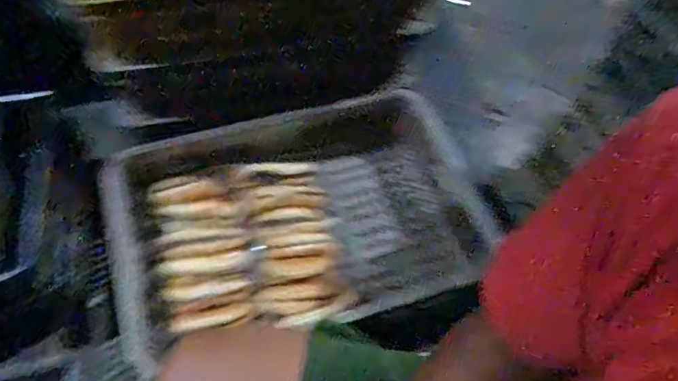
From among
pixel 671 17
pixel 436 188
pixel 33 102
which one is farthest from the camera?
pixel 436 188

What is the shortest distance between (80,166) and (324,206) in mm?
450

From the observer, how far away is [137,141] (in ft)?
3.10

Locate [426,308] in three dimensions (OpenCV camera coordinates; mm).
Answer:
(133, 180, 754)

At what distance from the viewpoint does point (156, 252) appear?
0.85 metres

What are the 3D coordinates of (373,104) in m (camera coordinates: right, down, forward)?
(0.068, -0.170, 0.973)

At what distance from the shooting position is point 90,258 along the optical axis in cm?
79.1

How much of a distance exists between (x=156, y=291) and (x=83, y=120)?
363 mm

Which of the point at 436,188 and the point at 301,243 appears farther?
the point at 436,188

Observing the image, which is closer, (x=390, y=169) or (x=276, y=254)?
(x=276, y=254)

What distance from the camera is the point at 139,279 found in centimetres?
81.1

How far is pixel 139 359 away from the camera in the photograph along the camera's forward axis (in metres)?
0.75

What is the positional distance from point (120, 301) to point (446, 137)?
0.71 m

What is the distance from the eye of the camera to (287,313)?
2.667 ft

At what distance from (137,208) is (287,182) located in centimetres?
27.9

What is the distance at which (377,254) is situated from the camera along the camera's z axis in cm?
92.8

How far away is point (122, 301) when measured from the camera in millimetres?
790

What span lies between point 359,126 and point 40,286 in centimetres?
64.3

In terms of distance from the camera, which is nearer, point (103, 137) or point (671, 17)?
point (671, 17)

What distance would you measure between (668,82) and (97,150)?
3.227 feet

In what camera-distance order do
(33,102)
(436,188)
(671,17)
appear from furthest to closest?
(436,188), (33,102), (671,17)

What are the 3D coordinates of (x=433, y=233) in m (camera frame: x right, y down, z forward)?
(0.184, 0.085, 0.966)

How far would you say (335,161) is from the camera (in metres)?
1.04
